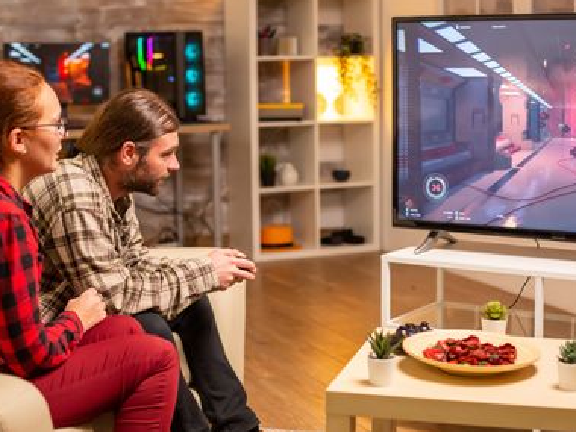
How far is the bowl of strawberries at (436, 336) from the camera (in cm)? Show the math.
Opposite edges: (402, 348), (540, 356)
True size ≈ 30.6 cm
Size in the image = √((540 - 402)² + (356 - 348)²) = 138 px
Focal length ≈ 1210 px
Depth = focal length × true size / size in the image = 1210 × 30.6 / 138 = 268.3 cm
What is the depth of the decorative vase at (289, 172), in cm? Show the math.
Opposite edges: (287, 161), (287, 186)
True size ≈ 13.7 cm
Size in the image = 186 - 161 = 25 px
Depth = focal length × true size / size in the image = 1210 × 13.7 / 25 = 663.1 cm
